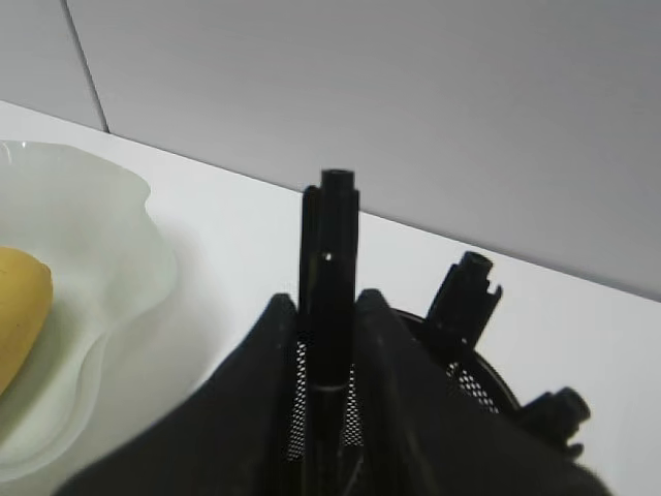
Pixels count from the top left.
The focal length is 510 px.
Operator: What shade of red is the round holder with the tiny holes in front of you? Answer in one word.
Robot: Black
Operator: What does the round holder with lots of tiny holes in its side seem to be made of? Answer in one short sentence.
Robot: It seems to be made of metal mesh.
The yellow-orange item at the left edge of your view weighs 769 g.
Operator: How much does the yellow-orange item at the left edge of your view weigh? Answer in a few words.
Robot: 769 g
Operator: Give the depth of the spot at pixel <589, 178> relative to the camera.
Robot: 25.1 cm
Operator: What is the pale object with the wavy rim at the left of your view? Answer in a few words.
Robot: A pale scalloped bowl
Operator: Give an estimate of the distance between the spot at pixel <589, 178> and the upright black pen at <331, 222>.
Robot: 18.7 cm
